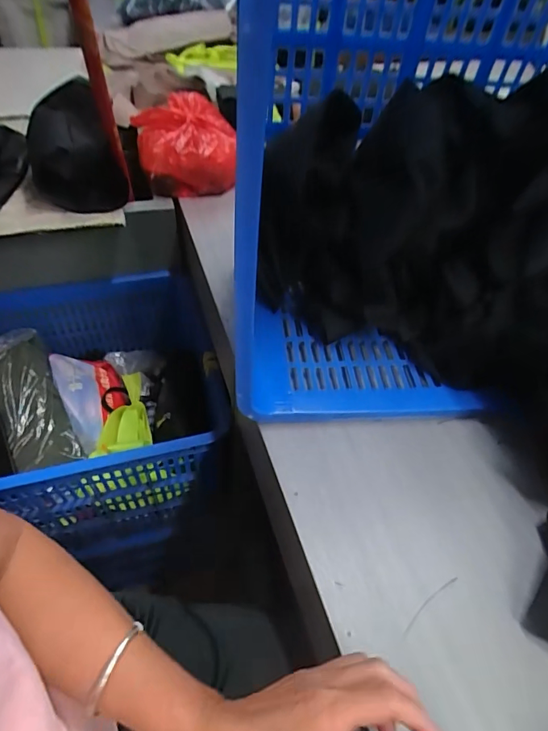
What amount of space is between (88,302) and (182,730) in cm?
74.9

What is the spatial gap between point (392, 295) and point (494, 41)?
0.300m

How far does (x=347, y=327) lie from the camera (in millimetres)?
562

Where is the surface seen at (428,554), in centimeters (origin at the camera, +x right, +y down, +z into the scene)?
(15.0, 18.3, 41.9)

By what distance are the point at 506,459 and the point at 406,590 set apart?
19.7 cm

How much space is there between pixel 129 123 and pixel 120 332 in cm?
42.6

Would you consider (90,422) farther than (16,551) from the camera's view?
Yes

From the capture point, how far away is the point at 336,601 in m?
0.381

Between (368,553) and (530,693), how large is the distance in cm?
15.5

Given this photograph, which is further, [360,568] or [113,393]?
[113,393]

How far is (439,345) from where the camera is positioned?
1.722 ft

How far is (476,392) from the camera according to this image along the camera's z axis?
515mm

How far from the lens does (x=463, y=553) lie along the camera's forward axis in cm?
42.1

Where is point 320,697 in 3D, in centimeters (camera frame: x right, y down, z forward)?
(3.0, 21.1, 27.5)

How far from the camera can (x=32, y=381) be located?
2.562 feet

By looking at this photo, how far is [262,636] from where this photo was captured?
0.443 m

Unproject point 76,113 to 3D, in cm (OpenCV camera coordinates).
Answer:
(-33.2, -42.3, 72.7)

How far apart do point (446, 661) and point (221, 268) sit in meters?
0.554

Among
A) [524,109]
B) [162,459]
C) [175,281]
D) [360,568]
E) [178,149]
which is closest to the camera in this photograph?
[360,568]

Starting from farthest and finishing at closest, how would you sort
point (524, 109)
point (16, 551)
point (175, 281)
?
point (175, 281) > point (524, 109) > point (16, 551)

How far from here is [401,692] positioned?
282 mm

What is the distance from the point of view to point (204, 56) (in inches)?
44.75

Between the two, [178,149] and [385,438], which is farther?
[178,149]
